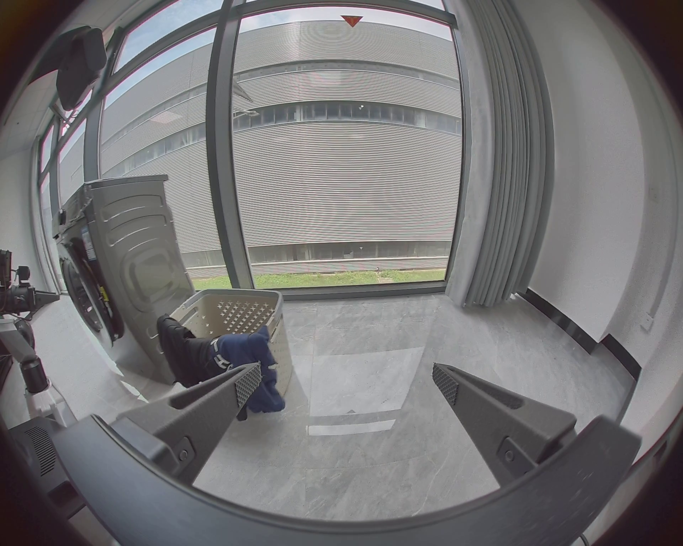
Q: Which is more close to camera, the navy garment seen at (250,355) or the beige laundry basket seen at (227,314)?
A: navy garment
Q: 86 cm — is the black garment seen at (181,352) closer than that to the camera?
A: Yes
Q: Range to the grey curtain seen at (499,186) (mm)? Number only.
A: 742
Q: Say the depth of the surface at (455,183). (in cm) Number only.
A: 102.6
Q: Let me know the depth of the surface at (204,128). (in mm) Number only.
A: 740
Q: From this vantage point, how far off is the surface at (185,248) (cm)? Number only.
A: 106.3
